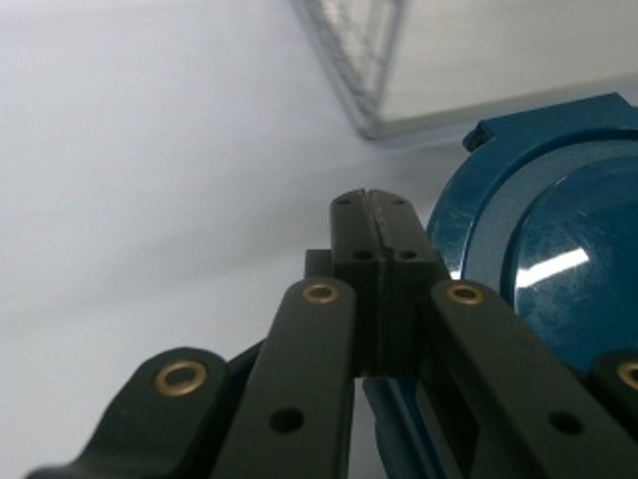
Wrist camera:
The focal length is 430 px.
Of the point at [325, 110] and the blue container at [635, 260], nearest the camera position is the blue container at [635, 260].
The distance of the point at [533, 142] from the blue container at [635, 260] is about 5 cm.
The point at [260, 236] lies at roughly 17 cm from the camera.
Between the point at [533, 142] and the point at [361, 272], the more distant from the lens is the point at [533, 142].
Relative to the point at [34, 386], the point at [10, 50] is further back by 7 cm.
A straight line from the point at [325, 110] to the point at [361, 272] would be 14 cm long.
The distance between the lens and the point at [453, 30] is 22 cm.
